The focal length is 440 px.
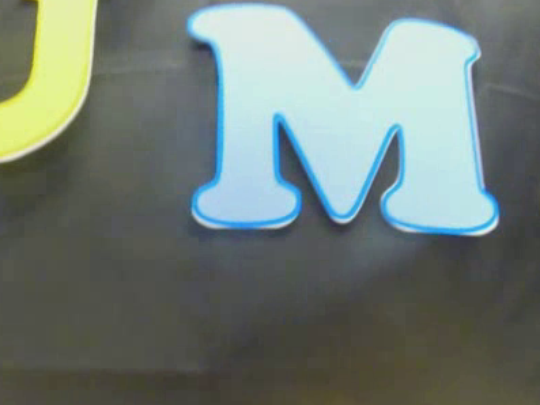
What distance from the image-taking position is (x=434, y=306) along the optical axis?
57.2 centimetres

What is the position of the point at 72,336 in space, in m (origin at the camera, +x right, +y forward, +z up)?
(-0.253, 0.492, -0.191)

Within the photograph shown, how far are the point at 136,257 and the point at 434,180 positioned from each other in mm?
411

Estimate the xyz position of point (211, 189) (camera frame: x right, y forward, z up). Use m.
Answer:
(-0.071, 0.532, 0.019)

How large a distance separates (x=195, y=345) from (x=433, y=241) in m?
0.36

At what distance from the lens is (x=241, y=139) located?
53.9 cm

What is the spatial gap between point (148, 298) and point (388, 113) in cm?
41.7

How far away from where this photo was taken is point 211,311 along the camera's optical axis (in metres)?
0.52

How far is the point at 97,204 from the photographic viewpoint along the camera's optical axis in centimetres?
52.0

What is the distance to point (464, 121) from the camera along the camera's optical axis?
57.7cm

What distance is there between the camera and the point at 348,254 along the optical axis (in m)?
0.55

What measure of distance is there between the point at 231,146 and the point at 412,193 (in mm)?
244

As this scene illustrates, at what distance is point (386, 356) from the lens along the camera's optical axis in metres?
0.56

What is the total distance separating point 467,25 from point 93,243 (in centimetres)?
68.4

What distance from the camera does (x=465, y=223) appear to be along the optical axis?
1.881 ft

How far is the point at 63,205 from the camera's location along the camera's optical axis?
0.51m

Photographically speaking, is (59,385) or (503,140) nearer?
(59,385)

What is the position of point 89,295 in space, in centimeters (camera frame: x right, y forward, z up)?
(-22.9, 50.4, -13.0)

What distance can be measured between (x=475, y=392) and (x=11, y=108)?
2.828 ft

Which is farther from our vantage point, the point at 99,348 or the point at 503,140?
the point at 503,140
